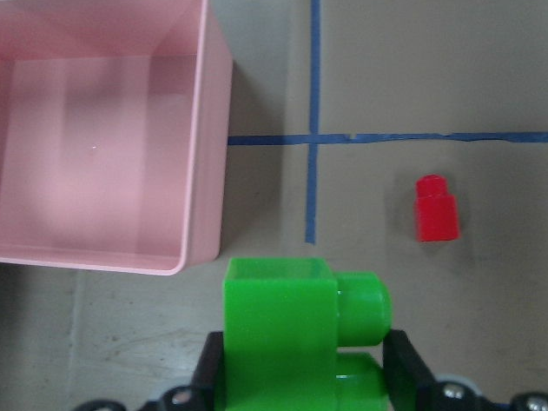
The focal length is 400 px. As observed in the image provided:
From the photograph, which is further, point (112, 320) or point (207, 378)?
point (112, 320)

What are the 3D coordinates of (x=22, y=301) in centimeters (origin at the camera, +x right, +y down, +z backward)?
(-27.9, 10.6, -44.7)

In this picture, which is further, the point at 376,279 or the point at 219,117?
the point at 219,117

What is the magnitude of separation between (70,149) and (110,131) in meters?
0.052

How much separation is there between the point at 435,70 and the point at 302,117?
134 mm

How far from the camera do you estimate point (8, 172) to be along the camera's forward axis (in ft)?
1.532

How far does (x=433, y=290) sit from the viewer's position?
36.4 centimetres

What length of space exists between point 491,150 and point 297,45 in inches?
8.48

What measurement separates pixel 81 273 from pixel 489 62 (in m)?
0.463

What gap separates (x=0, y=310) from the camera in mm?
451

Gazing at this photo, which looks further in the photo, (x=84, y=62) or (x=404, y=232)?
(x=84, y=62)

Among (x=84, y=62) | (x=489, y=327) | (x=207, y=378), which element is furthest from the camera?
(x=84, y=62)

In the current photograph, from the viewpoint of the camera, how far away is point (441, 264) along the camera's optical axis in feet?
1.200

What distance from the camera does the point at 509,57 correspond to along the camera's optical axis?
1.231ft

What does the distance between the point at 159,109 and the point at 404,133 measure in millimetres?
256

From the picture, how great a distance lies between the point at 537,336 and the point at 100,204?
440 mm

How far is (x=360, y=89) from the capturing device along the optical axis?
1.310 feet

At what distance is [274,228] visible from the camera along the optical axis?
0.400 metres

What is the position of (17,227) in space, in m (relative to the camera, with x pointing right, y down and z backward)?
(-0.289, 0.025, -0.456)

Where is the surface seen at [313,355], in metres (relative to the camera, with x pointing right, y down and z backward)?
(0.014, 0.051, -0.138)

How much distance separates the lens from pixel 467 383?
0.349m

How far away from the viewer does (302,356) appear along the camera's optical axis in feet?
0.453

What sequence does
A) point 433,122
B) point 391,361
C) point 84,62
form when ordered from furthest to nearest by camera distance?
point 84,62 > point 433,122 > point 391,361
